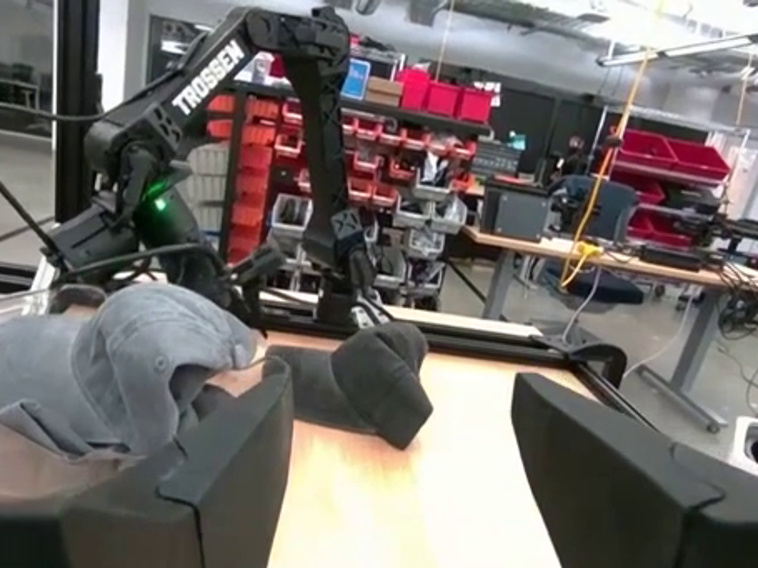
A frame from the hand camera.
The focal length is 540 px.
From the camera's view, the whole hat at (x=365, y=383) is on which side of the blue-grey hat at (x=97, y=375): right or left?
a) left
b) right
b

For someone standing behind the camera and facing the same way, is the blue-grey hat at (x=97, y=375) to their left or right of the whole hat at (x=365, y=383)?
a) right
b) left
b

Flicking between left and right images of a stereo camera here, which would appear to jump less: the blue-grey hat at (x=97, y=375) or the whole hat at (x=365, y=383)?
a) the blue-grey hat
b) the whole hat
b

